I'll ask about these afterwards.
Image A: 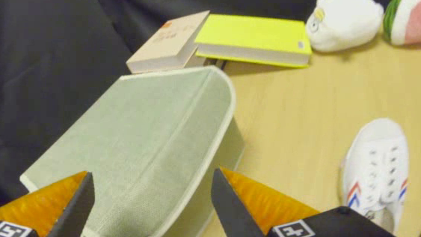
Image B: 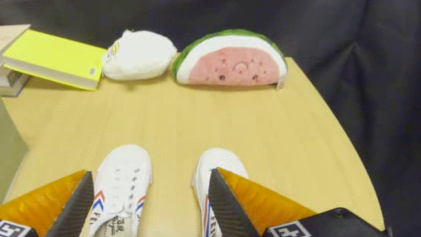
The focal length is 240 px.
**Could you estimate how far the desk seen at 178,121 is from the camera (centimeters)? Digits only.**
49.9

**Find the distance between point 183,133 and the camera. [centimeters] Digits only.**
47.3

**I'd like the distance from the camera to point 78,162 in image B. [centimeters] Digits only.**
37.7

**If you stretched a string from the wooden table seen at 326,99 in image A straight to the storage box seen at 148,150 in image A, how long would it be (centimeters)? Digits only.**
33.1

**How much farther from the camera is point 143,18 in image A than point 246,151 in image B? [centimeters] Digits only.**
45.5

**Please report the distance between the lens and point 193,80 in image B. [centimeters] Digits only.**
59.4

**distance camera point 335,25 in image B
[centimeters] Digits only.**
85.7

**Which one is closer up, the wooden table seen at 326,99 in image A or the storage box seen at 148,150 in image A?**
storage box

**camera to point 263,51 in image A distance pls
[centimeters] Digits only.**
48.3

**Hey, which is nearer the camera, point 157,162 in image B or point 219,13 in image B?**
point 157,162 in image B

